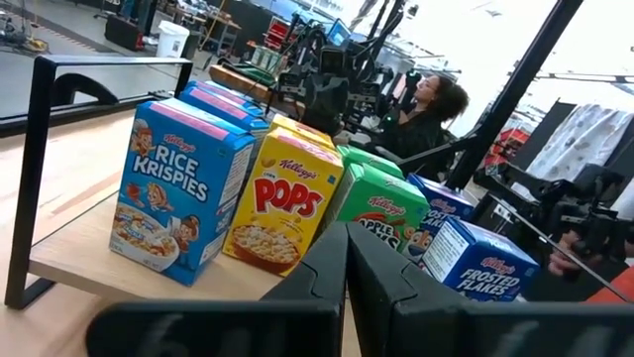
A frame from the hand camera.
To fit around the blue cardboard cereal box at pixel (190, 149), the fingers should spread 8 centimetres.
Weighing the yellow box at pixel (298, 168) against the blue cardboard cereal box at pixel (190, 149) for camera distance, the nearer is the blue cardboard cereal box.
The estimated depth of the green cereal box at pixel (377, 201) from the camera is 28 centimetres.
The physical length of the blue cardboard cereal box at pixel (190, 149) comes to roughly 13 centimetres.
